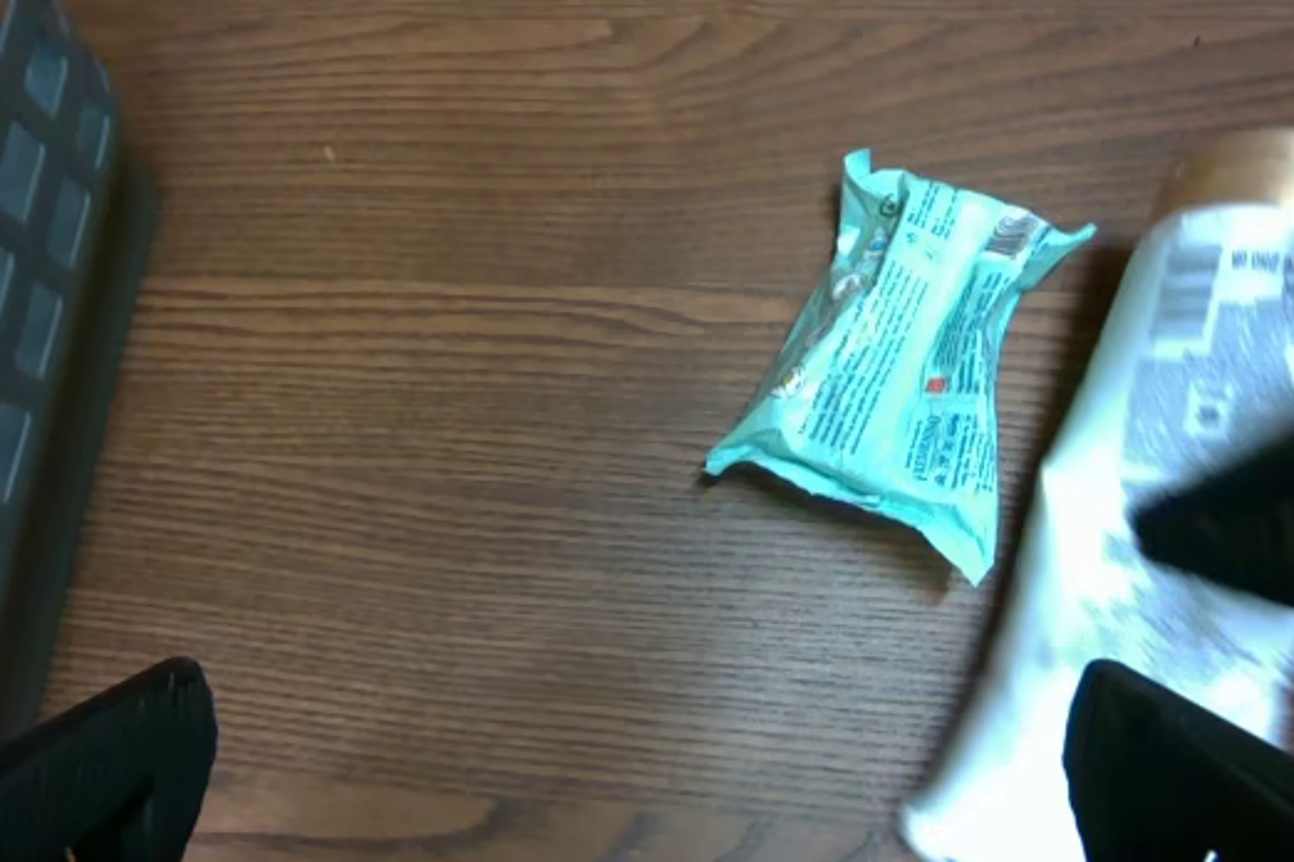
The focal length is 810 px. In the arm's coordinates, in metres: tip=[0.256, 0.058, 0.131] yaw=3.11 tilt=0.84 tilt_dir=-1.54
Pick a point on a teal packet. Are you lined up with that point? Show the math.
Teal packet: pixel (868, 427)
Where the gripper would land, going straight down: (655, 728)
Error right in the picture: about 0.059 m
Error up in the picture: about 0.077 m
Picture right, in the arm's axes = (cos(yaw), sin(yaw)) = (cos(3.11), sin(3.11)) = (-1.000, 0.032)
Picture up, in the arm's axes = (-sin(yaw), cos(yaw)) = (-0.032, -1.000)
Move = error right * picture right + error up * picture up = 0.059 * (-1.000, 0.032) + 0.077 * (-0.032, -1.000) = (-0.061, -0.075) m
New position = tip + move = (0.256, 0.058) + (-0.061, -0.075) = (0.195, -0.017) m
Length of the move = sqrt((-0.061)^2 + (-0.075)^2) = 0.097 m
Lined up (within 0.02 m)? 0.097 >= 0.02, so no
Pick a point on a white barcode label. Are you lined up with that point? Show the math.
White barcode label: pixel (1017, 229)
Where the gripper would land, going straight down: (655, 728)
Error right in the picture: about 0.110 m
Error up in the picture: about 0.141 m
Picture right, in the arm's axes = (cos(yaw), sin(yaw)) = (cos(3.11), sin(3.11)) = (-1.000, 0.032)
Picture up, in the arm's axes = (-sin(yaw), cos(yaw)) = (-0.032, -1.000)
Move = error right * picture right + error up * picture up = 0.110 * (-1.000, 0.032) + 0.141 * (-0.032, -1.000) = (-0.115, -0.137) m
New position = tip + move = (0.256, 0.058) + (-0.115, -0.137) = (0.141, -0.079) m
Length of the move = sqrt((-0.115)^2 + (-0.137)^2) = 0.179 m
Lined up (within 0.02 m)? 0.179 >= 0.02, so no
